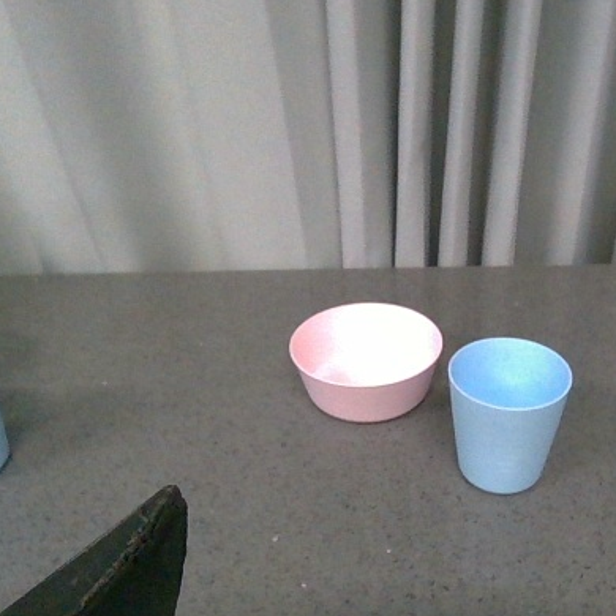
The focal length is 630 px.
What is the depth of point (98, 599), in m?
0.07
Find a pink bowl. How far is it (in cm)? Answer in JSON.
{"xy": [365, 356], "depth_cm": 55.4}
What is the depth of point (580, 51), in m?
0.60
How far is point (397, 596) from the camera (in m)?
0.36
